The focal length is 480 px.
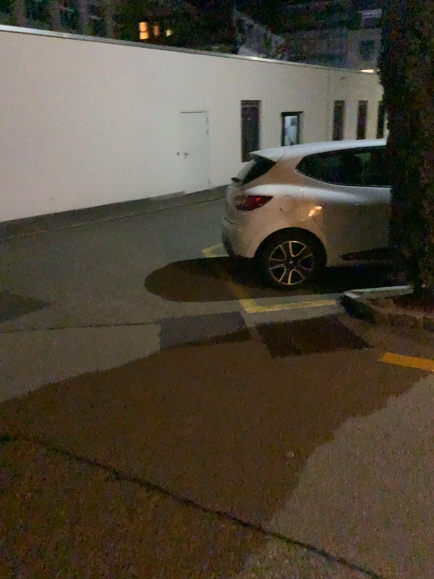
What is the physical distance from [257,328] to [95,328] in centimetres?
138

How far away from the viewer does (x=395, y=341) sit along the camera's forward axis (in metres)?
3.46

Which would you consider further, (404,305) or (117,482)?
(404,305)

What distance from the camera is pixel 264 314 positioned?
4.13 meters

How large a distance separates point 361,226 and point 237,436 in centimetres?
291

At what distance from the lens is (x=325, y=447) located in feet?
7.63

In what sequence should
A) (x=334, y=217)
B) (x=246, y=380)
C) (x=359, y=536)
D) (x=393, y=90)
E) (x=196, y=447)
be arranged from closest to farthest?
(x=359, y=536)
(x=196, y=447)
(x=246, y=380)
(x=393, y=90)
(x=334, y=217)

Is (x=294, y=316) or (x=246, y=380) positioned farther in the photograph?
(x=294, y=316)

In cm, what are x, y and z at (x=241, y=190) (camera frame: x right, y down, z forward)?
(26, -93, 478)

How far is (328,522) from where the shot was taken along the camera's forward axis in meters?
1.87

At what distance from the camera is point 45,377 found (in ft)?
10.7

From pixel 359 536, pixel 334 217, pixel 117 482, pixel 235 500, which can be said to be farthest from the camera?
pixel 334 217

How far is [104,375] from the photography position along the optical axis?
324cm

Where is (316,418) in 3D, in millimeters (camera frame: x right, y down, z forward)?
(537, 723, 2572)

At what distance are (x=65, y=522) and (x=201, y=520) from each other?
0.56m

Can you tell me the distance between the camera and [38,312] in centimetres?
453

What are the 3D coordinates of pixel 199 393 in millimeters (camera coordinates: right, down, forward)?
(-104, 669, 2916)

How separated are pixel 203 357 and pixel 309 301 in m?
1.43

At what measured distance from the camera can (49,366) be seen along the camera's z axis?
3.43 meters

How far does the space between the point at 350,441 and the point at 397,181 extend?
2.02m

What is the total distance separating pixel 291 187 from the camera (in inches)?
183

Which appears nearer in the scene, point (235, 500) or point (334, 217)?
point (235, 500)

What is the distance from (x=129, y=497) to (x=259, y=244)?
9.82ft
